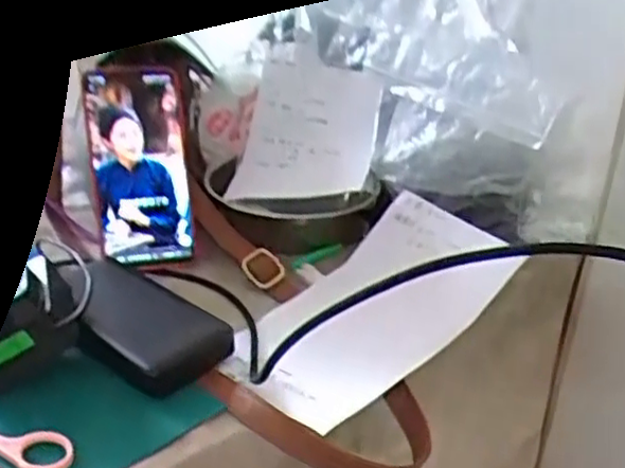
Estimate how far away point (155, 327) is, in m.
0.50
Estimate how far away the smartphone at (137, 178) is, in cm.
58.7
